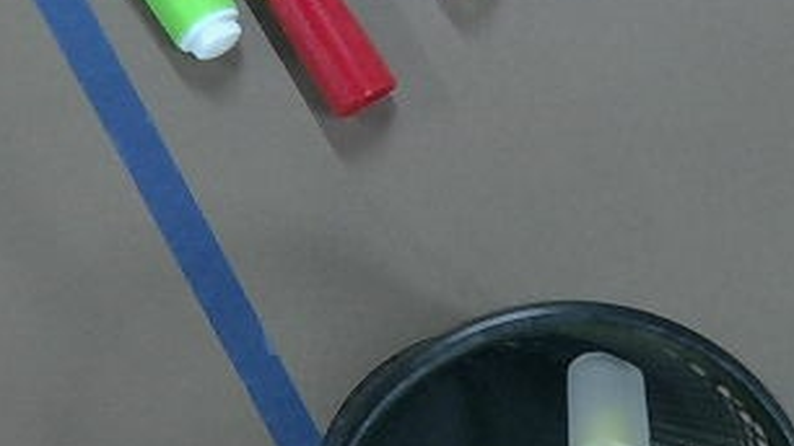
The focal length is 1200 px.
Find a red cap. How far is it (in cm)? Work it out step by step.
Position in the image: (338, 55)
Endpoints: (300, 58), (357, 24)
Size in pixels = √((357 − 300)² + (58 − 24)²) = 66 px
Physical size ≈ 1.5 cm
Distance = focal length × physical size ÷ size in pixels = 1200 × 1.5 ÷ 66 = 27.3 cm
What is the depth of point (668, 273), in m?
0.299
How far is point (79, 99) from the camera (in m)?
0.270
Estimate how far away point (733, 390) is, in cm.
21.8
